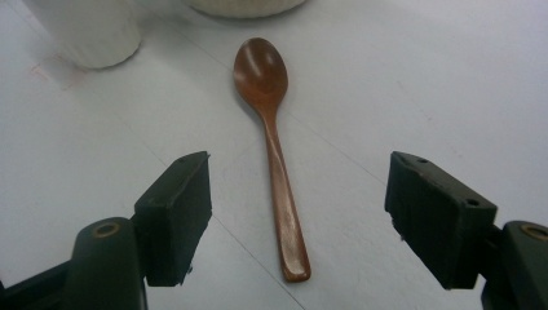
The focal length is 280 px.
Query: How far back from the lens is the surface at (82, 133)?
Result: 0.207 meters
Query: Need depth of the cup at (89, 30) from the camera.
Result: 0.203 meters
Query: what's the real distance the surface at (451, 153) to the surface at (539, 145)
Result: 0.069 meters
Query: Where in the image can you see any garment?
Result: No garment in view, so I can't say.
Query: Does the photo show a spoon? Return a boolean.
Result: true
